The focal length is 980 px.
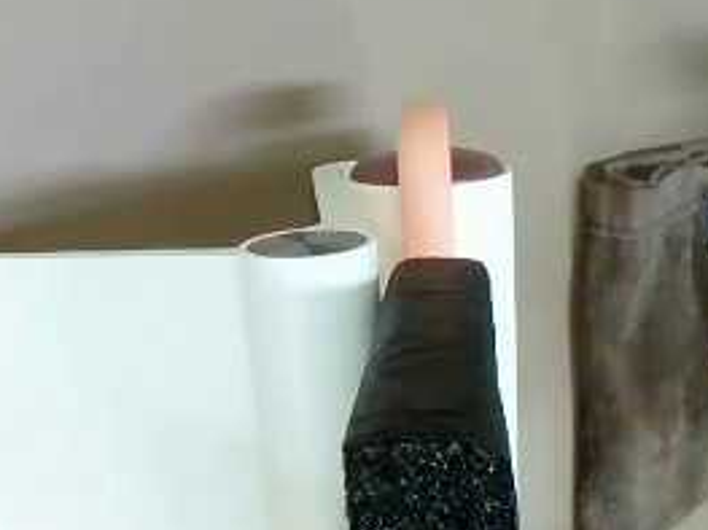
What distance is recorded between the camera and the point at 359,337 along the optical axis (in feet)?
0.597

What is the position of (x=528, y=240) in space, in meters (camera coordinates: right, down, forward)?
(0.062, -0.009, 0.341)

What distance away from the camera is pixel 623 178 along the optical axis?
1.142 ft

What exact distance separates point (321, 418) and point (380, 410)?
2.83 inches

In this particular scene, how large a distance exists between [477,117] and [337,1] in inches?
2.62

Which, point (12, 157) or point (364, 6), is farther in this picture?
point (364, 6)

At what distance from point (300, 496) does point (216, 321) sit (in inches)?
1.70

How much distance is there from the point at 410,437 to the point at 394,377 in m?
0.018

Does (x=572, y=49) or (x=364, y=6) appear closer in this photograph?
(x=364, y=6)

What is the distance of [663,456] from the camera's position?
1.297ft

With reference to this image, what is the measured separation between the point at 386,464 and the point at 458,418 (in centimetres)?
1.1

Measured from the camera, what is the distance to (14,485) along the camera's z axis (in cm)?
22.3

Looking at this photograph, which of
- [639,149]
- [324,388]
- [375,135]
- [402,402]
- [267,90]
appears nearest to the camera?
[402,402]

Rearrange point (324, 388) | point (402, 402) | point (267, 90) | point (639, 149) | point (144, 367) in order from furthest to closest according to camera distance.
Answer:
point (639, 149) > point (267, 90) > point (144, 367) > point (324, 388) > point (402, 402)

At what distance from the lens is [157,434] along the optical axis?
218 mm

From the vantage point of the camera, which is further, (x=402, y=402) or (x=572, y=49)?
(x=572, y=49)

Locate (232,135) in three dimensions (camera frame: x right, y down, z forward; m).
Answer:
(-0.033, -0.035, 0.263)

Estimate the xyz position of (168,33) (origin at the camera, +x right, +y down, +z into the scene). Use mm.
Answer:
(-48, -60, 246)

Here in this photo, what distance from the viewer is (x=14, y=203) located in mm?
227

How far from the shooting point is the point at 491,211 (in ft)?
0.796

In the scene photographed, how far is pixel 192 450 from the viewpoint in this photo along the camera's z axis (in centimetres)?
21.8

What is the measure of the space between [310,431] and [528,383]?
17.9cm

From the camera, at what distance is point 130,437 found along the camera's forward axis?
0.218 meters
